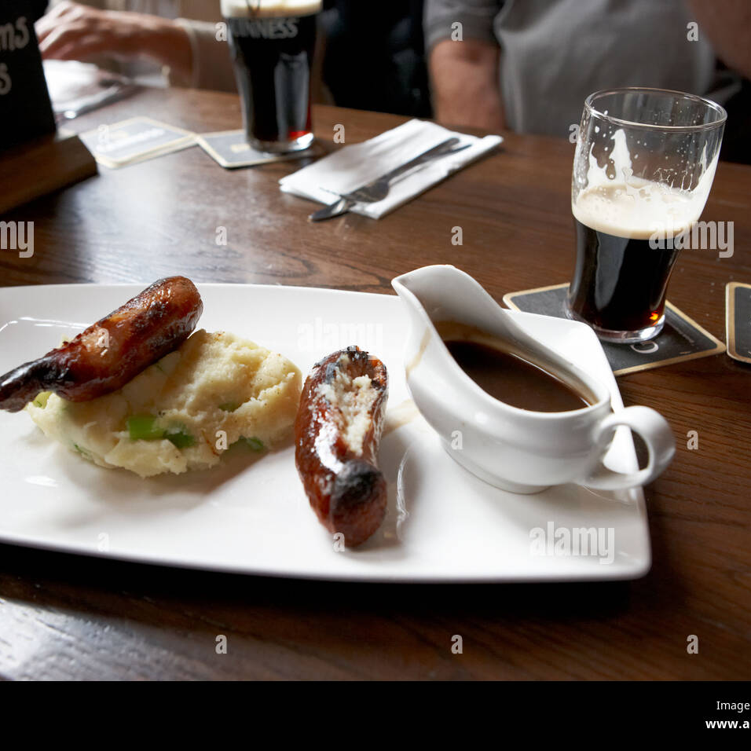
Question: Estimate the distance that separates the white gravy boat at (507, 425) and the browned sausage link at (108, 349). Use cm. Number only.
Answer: 17.6

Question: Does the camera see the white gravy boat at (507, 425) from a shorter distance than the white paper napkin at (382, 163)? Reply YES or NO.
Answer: YES

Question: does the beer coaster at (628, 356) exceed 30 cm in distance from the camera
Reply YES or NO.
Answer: YES

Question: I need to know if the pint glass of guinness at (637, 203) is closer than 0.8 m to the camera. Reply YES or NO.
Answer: YES

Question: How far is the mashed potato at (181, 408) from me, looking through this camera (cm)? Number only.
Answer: 38.4

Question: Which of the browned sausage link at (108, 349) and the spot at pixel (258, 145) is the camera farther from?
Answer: spot at pixel (258, 145)

